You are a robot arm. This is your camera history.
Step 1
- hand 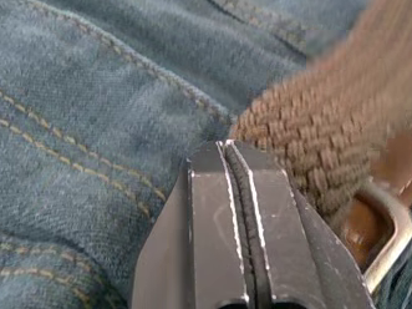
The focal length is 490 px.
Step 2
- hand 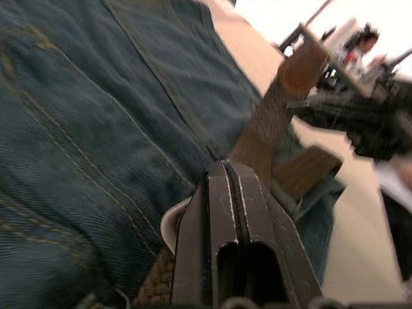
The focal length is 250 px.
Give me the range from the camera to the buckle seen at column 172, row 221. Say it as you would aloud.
Four inches
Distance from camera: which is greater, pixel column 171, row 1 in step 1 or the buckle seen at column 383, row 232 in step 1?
Pixel column 171, row 1 in step 1
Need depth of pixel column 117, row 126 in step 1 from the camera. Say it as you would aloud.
Five inches
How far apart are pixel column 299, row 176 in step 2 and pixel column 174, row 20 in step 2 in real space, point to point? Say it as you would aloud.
Eight inches
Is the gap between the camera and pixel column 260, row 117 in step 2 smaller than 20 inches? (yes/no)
Yes
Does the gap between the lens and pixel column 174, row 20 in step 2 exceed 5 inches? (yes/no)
Yes
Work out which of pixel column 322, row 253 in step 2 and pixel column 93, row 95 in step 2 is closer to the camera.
Pixel column 93, row 95 in step 2
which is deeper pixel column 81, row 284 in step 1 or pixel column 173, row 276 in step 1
Pixel column 81, row 284 in step 1
